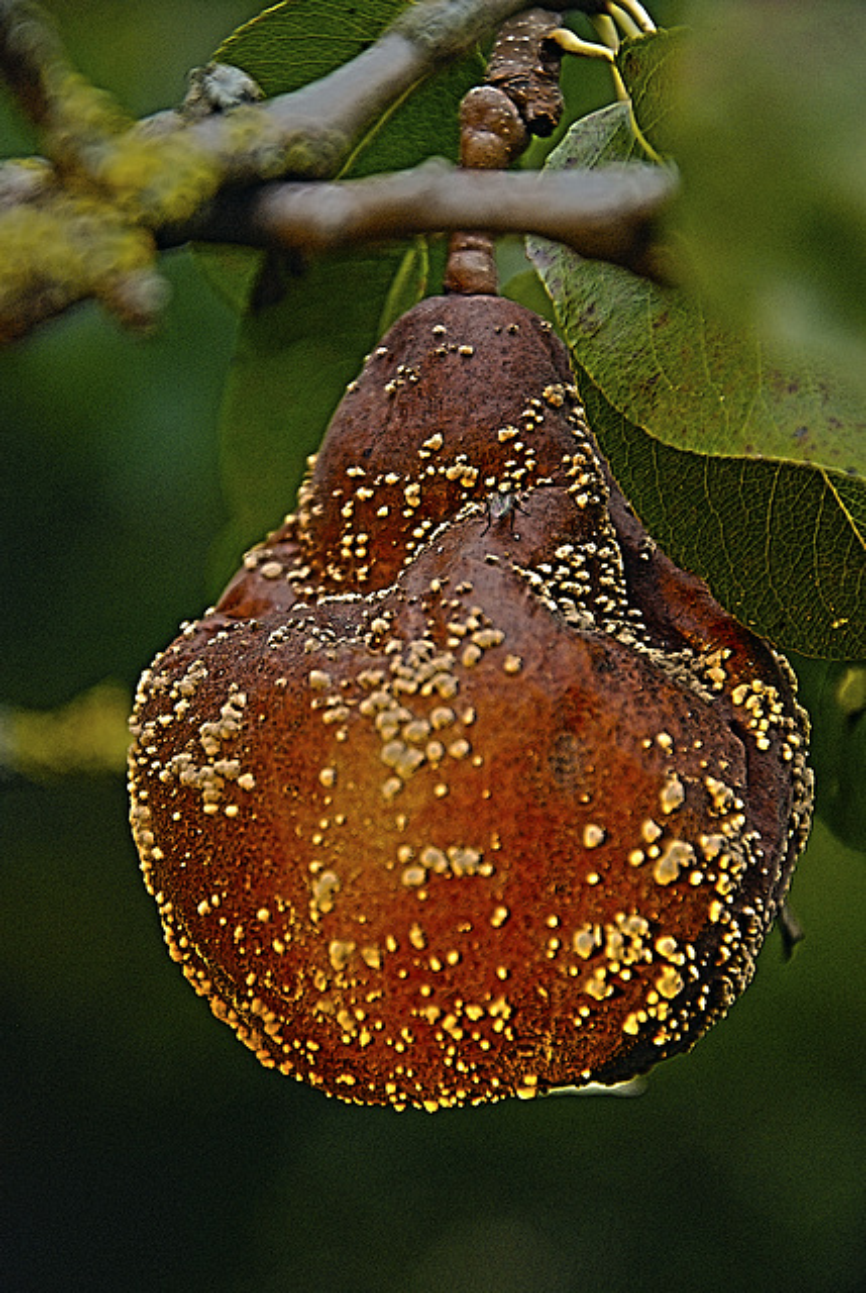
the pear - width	2.7 inches.
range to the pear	8.2 inches.
